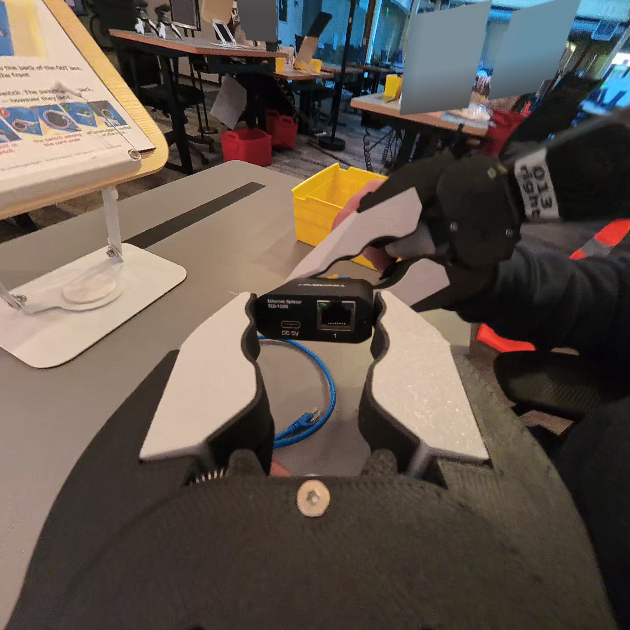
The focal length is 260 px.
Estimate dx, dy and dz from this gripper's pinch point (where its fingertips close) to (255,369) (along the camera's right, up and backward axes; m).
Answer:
(-0.019, -0.027, 0.061)

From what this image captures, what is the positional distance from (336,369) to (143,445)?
30.0cm

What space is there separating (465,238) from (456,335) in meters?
0.291

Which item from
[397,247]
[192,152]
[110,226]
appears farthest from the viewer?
[192,152]

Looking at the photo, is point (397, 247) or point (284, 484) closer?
point (284, 484)

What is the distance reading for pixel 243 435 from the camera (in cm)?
6.9

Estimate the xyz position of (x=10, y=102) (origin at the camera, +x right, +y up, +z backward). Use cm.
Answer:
(-29.8, 20.8, -25.9)

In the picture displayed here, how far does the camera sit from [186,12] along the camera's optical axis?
238.3 cm

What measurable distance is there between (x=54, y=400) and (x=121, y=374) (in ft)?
0.203

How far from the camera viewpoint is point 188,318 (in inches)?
14.95

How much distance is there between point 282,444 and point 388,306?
219 mm

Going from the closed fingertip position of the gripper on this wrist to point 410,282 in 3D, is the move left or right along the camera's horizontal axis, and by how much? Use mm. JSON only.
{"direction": "right", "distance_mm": 63}

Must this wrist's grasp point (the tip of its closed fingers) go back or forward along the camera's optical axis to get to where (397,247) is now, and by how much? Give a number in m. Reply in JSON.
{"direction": "forward", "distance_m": 0.056}

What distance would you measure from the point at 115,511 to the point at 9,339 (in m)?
0.427

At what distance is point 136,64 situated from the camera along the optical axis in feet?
6.641

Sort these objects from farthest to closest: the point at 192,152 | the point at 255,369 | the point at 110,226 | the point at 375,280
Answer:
the point at 192,152 > the point at 375,280 > the point at 110,226 > the point at 255,369

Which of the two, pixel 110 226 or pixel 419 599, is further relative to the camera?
pixel 110 226

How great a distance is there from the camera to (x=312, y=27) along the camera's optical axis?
2737 millimetres

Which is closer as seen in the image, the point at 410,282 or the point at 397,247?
the point at 410,282

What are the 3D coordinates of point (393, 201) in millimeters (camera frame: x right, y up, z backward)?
(49, 71, -165)

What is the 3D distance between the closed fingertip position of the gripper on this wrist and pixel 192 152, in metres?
3.397

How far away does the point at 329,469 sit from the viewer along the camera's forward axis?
26.8cm

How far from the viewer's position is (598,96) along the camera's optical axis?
438.5cm

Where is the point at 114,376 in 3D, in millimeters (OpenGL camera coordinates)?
(-234, -72, -308)

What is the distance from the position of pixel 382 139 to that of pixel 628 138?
4.161 meters

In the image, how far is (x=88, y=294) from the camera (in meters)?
0.373

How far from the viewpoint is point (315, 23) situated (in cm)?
274.0
